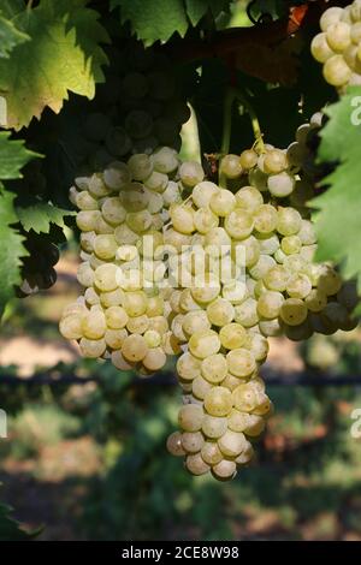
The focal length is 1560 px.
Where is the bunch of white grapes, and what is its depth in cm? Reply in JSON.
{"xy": [123, 263], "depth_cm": 96.2}
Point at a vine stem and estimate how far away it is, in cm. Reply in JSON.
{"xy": [226, 129], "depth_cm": 94.5}
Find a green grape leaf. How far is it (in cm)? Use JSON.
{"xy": [42, 216], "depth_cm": 96.6}
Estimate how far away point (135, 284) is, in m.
0.951
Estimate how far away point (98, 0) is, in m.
0.940
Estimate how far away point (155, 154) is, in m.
0.955
